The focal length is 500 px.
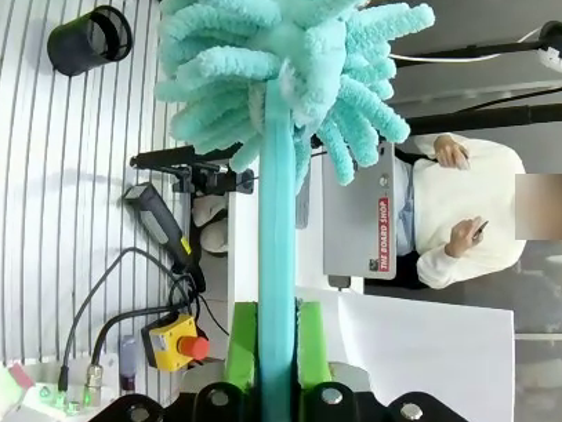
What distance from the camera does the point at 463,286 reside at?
7.798 ft

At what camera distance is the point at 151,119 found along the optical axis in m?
0.836

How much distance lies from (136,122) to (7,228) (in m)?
0.298

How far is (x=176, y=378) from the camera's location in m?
0.820

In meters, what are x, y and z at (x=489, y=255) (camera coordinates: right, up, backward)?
(0.723, -0.158, -1.634)

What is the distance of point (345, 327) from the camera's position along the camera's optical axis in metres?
0.710

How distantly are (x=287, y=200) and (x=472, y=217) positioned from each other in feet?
5.431

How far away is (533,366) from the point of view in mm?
2191

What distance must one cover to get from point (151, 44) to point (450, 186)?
1.211 metres

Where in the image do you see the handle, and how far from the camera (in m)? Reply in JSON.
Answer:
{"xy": [279, 310], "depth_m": 0.124}

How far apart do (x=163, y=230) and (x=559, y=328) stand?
2.107 meters

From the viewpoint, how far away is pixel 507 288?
2.278m

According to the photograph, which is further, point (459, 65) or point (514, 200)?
point (459, 65)

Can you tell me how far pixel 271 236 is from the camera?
0.412 ft

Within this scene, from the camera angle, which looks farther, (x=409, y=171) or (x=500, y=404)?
(x=409, y=171)

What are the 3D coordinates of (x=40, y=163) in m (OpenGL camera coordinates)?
(-0.337, 0.066, -0.648)

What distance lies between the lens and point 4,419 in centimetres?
55.2
